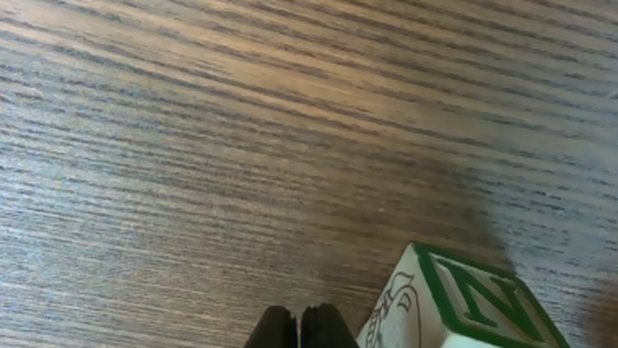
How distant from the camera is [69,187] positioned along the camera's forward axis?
0.361ft

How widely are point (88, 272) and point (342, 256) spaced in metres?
0.06

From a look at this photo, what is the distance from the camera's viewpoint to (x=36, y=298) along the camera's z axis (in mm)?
121

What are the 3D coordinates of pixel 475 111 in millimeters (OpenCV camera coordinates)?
(34, -13, 106)

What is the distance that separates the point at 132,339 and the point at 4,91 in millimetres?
63

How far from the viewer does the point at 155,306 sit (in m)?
0.12

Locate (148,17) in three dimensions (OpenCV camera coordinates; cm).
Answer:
(-3.0, -2.9, 9.6)

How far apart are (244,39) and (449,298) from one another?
0.06 meters

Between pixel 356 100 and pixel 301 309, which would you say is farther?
pixel 301 309

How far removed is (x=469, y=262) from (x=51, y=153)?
9.3cm

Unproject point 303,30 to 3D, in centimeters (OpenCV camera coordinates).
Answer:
(-0.1, -2.7, 9.8)

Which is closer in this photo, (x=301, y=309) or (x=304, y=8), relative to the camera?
(x=304, y=8)

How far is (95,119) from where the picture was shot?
104mm

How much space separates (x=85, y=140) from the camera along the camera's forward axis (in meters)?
0.11

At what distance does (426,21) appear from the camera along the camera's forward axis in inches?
3.90

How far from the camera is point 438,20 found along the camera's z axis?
0.10 meters

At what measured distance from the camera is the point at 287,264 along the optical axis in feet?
0.39

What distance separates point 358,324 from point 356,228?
0.086 feet

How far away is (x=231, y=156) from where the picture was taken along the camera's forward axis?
0.11 metres

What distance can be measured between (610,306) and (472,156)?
55 mm
